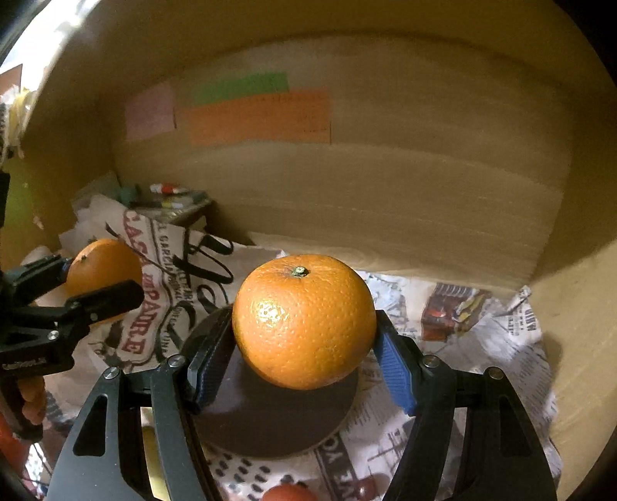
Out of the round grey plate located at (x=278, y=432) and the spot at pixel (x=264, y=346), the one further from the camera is the round grey plate located at (x=278, y=432).
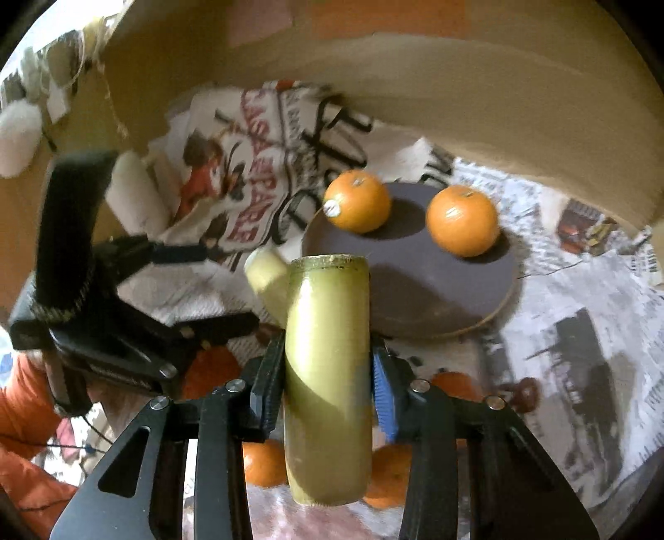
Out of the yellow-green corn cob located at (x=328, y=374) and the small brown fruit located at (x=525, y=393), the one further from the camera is the small brown fruit.
